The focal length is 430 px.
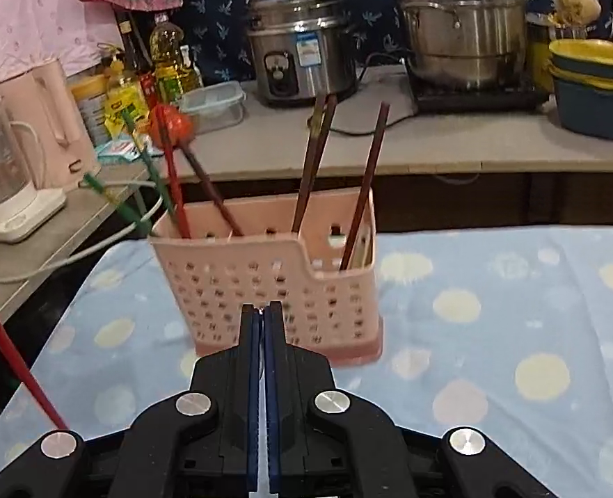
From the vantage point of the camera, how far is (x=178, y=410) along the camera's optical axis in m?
0.07

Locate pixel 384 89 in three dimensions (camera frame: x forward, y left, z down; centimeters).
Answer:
(99.5, -19.7, -38.6)

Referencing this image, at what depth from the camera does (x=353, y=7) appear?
1.05 meters

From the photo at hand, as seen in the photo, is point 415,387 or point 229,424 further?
point 415,387

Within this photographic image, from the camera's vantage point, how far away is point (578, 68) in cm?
56.9

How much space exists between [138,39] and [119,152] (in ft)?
1.41

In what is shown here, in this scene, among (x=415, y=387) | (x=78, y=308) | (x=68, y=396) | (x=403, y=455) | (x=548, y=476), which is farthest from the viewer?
(x=78, y=308)

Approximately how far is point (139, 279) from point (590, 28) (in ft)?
3.69

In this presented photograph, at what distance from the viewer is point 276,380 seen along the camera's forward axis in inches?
3.65

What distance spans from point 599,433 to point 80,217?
0.71 meters

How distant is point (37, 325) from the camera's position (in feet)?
2.10

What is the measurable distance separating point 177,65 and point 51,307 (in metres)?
0.69

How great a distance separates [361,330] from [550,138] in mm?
542

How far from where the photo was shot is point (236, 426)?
0.256ft

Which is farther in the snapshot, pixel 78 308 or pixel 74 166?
pixel 74 166

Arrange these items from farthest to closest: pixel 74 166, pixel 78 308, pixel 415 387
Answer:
pixel 74 166, pixel 78 308, pixel 415 387

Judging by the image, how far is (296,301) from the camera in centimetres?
35.4

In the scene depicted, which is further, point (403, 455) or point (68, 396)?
point (68, 396)

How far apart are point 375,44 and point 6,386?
4.040ft

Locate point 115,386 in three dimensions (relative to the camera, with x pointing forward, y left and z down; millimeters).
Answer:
(400, 194, 146)

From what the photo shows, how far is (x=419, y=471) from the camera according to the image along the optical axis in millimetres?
70

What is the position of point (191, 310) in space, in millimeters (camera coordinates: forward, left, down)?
(388, 105, 58)

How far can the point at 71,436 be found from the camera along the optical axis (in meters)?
0.06
